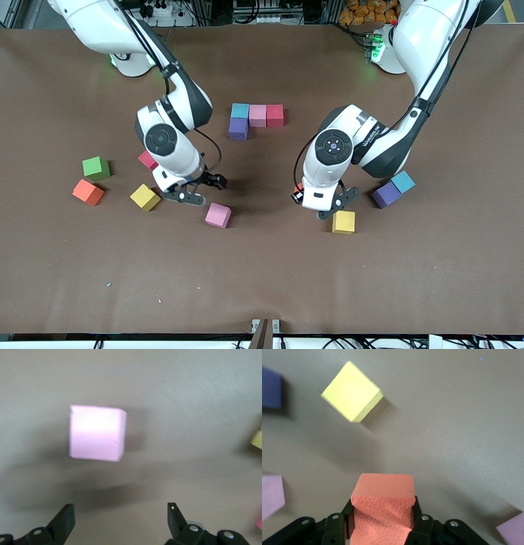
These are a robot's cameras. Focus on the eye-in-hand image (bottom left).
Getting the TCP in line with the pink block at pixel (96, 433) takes 1 inch left and 3 inches up.
